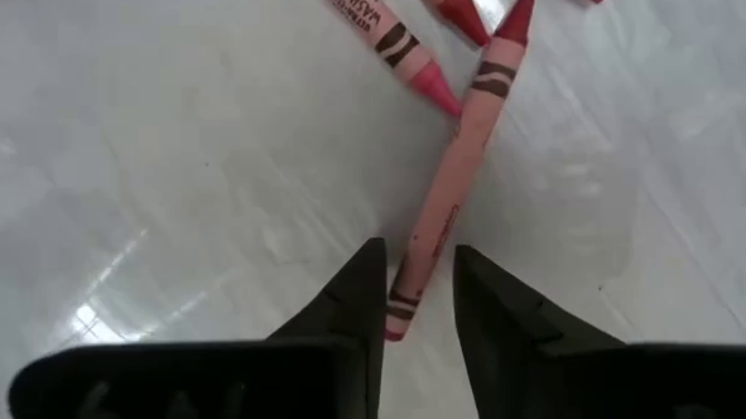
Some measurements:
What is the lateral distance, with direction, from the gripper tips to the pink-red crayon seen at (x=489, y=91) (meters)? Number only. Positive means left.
-0.015
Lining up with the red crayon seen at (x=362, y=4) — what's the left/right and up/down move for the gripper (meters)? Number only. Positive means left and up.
0.016, 0.064
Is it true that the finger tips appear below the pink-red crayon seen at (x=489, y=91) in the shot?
yes
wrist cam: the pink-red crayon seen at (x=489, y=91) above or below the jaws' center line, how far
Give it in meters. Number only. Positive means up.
0.044
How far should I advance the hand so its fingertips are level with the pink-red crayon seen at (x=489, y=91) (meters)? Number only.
0.006
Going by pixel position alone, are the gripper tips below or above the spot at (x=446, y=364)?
above
